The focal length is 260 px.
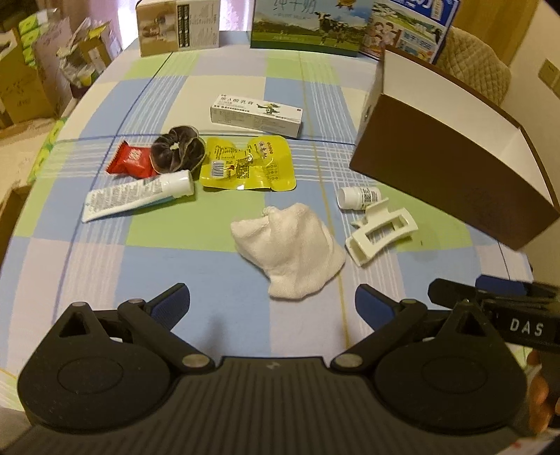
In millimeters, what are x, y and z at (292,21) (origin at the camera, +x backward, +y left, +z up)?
(-451, -41, 448)

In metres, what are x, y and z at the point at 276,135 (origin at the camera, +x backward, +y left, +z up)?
(-0.320, -0.003, 0.111)

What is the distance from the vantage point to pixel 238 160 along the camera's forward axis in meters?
0.298

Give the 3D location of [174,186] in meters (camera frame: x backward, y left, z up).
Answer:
(-0.256, 0.102, 0.039)

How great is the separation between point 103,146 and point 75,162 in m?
0.049

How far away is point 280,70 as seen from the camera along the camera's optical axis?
0.455m

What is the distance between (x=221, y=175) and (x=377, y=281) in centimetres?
20.5

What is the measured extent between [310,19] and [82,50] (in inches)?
35.36

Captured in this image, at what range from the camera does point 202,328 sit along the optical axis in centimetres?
21.0

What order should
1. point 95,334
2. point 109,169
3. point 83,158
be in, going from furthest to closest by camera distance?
point 83,158 → point 109,169 → point 95,334

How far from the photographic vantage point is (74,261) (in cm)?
21.9

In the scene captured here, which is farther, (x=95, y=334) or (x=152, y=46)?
(x=152, y=46)

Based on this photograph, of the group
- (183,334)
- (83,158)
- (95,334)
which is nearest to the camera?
(95,334)

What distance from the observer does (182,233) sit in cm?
25.6

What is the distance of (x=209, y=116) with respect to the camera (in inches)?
14.05

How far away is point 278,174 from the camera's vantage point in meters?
0.302

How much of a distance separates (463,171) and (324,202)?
0.598 feet

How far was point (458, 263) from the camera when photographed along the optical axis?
277 millimetres

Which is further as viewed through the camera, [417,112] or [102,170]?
[102,170]

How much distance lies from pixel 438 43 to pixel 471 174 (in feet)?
1.523

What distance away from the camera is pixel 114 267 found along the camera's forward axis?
22.5cm

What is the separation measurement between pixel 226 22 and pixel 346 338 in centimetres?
157.4

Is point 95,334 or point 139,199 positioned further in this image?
point 139,199
